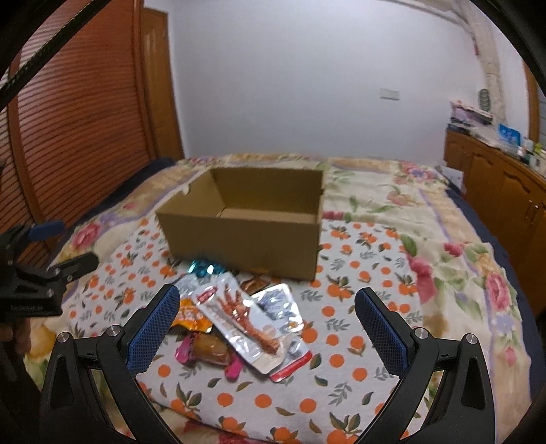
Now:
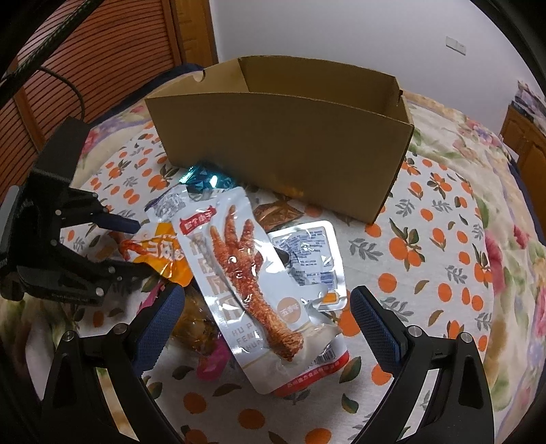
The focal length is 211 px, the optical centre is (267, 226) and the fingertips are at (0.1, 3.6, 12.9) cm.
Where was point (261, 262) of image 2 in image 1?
[249, 310]
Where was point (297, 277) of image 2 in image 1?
[271, 316]
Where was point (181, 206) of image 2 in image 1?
[194, 288]
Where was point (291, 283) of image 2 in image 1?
[268, 319]
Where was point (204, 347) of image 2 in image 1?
[227, 359]
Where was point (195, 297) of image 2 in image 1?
[216, 335]
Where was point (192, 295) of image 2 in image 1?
[214, 334]
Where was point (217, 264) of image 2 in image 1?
[226, 315]
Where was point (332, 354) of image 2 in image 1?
[300, 352]
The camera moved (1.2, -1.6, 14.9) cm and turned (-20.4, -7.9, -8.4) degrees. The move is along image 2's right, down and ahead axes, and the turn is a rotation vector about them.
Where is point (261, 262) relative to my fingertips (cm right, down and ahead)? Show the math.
Same point in image 1: (249, 310)
Lens distortion: too large to triangulate
Depth ≈ 16.1 cm
Right of the camera = (x - centre x) × depth / focal length = (261 - 267) × 16.1 / 211 = -0.5 cm
Down from the camera = (y - centre y) × depth / focal length = (262 - 226) × 16.1 / 211 = 2.7 cm
From the fingertips = (right, down, depth) - fingertips = (-0.5, 2.7, 16.1) - (0.1, 3.6, 12.9) = (-0.6, -0.9, 3.2) cm
Would the fingertips close on that exact spot? no
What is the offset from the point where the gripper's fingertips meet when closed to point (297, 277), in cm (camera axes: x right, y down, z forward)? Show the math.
Same point in image 1: (271, 316)
Lens distortion: too large to triangulate
Depth ≈ 17.7 cm
Right of the camera = (x - centre x) × depth / focal length = (297 - 267) × 17.7 / 211 = 2.5 cm
Down from the camera = (y - centre y) × depth / focal length = (277 - 226) × 17.7 / 211 = 4.3 cm
From the fingertips = (right, down, depth) - fingertips = (2.5, 4.3, 17.7) - (0.1, 3.6, 12.9) = (2.4, 0.7, 4.8) cm
Would the fingertips close on that exact spot? no
